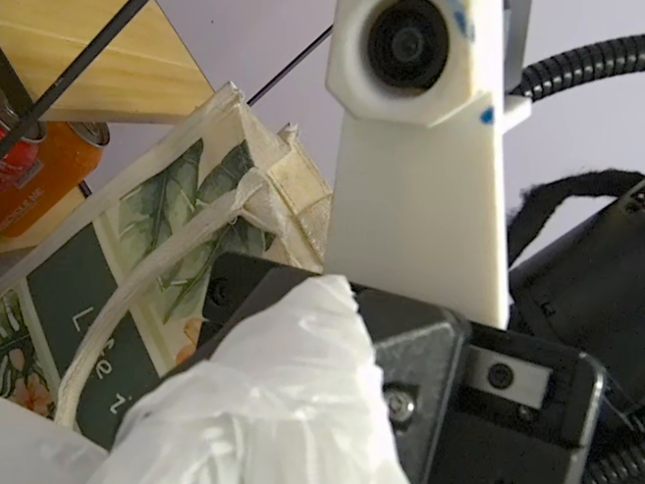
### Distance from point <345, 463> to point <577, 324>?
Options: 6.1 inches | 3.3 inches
6.1 inches

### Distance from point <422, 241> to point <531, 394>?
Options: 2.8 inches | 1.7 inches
1.7 inches

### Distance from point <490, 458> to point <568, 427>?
0.7 inches.

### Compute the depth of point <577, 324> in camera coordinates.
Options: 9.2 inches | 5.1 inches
9.2 inches

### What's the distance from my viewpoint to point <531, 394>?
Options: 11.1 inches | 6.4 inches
6.4 inches

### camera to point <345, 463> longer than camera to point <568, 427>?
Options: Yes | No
No

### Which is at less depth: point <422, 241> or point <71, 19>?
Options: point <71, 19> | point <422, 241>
point <422, 241>

